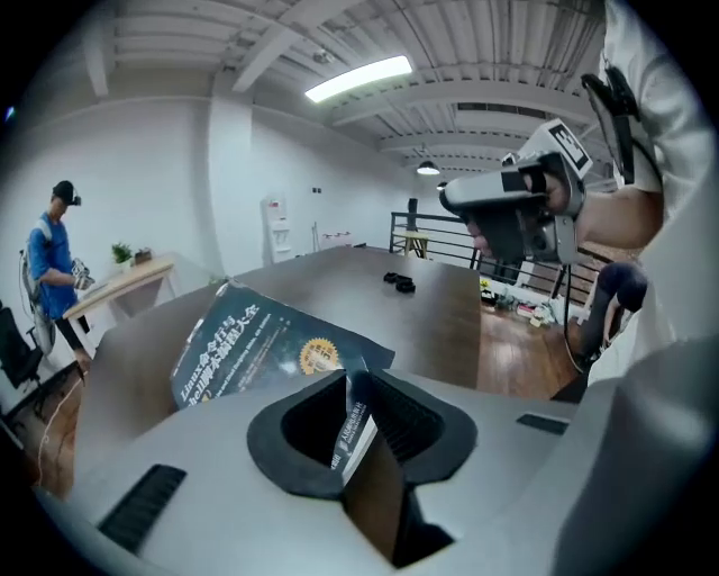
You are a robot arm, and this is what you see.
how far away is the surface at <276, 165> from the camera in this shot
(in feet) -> 7.1 ft
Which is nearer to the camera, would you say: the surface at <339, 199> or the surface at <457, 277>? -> The surface at <457, 277>
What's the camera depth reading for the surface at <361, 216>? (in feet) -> 13.8 ft
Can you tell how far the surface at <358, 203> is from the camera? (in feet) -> 13.1 ft
